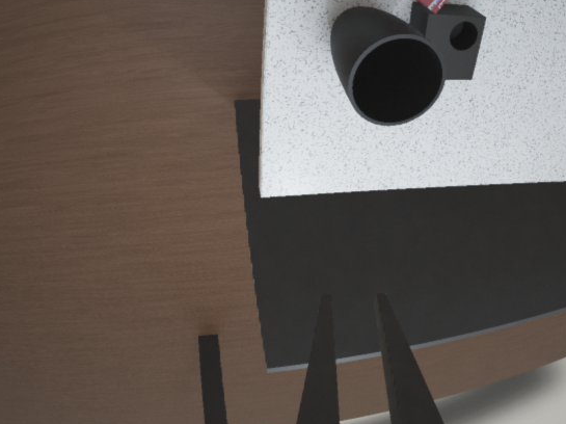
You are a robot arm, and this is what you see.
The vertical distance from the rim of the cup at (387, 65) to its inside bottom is 13 cm.
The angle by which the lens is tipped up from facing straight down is 46°.
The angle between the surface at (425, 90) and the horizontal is 89°.
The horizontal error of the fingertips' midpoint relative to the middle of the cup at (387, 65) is 11 cm.
